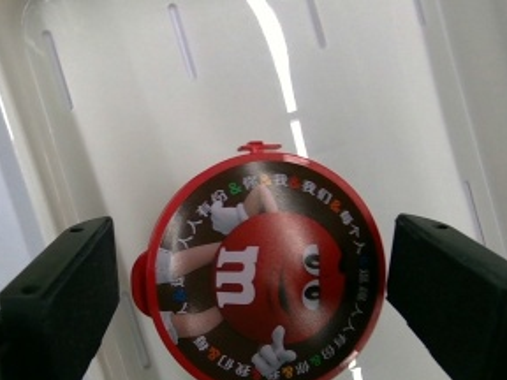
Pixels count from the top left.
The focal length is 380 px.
The depth of the white tray is 16.6 cm.
The distance of the red lid located at (259, 271) from the white tray located at (139, 83) is about 11.0 cm.
Edge to edge, the red lid spans 6.3 cm.
